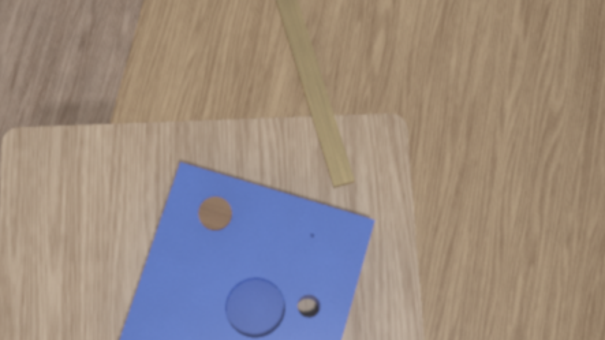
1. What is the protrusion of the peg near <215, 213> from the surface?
7 mm
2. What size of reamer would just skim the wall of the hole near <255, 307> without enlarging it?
55 mm
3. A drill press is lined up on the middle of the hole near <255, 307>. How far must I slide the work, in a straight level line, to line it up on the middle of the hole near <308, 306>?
49 mm
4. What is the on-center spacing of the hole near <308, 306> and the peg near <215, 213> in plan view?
121 mm
